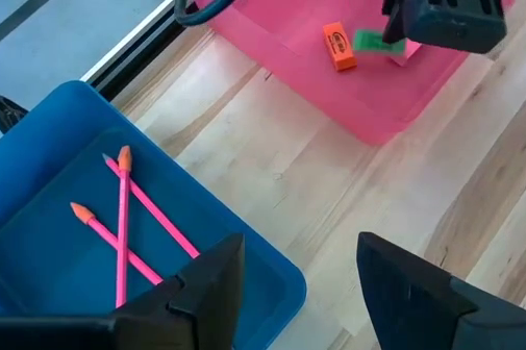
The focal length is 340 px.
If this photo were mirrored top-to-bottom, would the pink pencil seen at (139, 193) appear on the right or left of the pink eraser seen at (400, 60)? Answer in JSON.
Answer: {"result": "left"}
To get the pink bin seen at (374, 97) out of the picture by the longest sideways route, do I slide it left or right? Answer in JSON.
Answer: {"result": "left"}
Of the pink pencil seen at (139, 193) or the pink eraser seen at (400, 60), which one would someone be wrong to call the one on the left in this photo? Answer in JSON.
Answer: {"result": "the pink eraser"}
